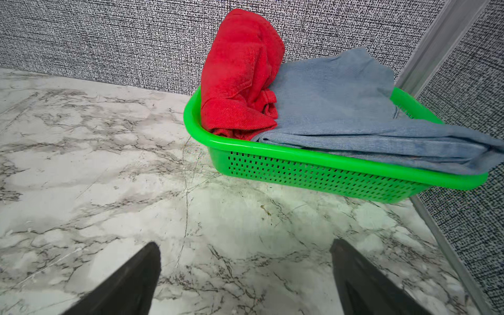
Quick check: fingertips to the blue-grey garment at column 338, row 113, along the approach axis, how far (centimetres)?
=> 22.9
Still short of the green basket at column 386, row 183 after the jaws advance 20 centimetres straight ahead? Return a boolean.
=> False
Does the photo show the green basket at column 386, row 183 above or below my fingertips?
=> Above
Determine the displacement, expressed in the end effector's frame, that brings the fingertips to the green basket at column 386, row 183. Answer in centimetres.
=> 17.7 to the right, 4.4 down, 12.4 forward
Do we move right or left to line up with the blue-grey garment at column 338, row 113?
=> right
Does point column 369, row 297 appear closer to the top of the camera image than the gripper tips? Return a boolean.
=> False
